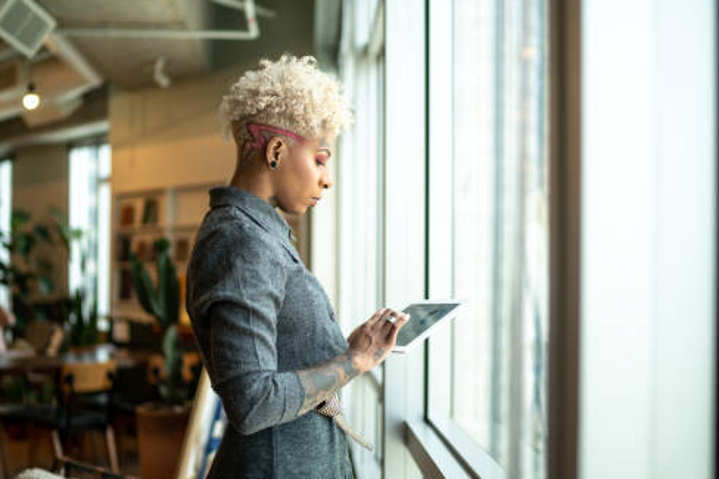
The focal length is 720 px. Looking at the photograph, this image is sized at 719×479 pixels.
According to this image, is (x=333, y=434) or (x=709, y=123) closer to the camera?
(x=709, y=123)

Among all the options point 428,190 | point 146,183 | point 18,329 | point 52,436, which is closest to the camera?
point 428,190

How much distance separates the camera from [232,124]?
145 cm

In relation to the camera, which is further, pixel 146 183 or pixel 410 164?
pixel 146 183

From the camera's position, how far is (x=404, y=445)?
2282 millimetres

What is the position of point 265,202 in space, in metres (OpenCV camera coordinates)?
(-0.18, -0.07, 1.38)

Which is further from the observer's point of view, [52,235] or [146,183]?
[52,235]

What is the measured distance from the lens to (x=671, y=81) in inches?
27.2

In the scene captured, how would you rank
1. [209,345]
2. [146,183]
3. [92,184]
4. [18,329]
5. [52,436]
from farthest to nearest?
[92,184], [18,329], [146,183], [52,436], [209,345]

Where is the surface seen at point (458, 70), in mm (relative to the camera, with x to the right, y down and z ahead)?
(306, -522, 2212)

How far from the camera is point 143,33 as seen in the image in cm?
571

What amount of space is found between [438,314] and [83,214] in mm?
11115

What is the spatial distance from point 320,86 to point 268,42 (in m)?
5.52

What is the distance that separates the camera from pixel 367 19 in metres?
3.77

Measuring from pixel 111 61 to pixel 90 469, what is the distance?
18.3 ft

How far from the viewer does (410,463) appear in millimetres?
2315

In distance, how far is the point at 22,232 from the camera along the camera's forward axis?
10.7m

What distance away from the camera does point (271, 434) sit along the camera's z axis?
1.34m

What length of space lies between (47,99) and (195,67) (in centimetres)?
264

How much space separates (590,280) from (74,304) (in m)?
8.09

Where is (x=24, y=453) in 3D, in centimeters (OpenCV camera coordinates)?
(-290, 185, 614)

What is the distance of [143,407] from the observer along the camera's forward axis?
185 inches

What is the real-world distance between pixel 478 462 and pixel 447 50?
48.2 inches
